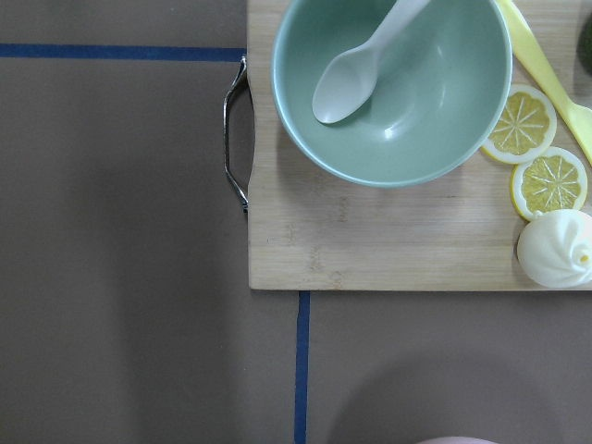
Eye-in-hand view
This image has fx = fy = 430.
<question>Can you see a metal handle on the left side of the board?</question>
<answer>Yes, there is a metal handle on the board's left side.</answer>
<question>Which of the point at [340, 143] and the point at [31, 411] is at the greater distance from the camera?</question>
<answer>the point at [31, 411]</answer>
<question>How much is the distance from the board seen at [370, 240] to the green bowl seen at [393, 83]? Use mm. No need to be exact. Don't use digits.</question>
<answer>one hundred fifteen millimetres</answer>
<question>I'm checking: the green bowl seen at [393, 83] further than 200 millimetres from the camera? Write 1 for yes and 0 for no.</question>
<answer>1</answer>
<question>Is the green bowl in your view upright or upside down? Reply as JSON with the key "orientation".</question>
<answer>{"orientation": "upright"}</answer>
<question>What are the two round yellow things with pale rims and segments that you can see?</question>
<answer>lemon slices</answer>
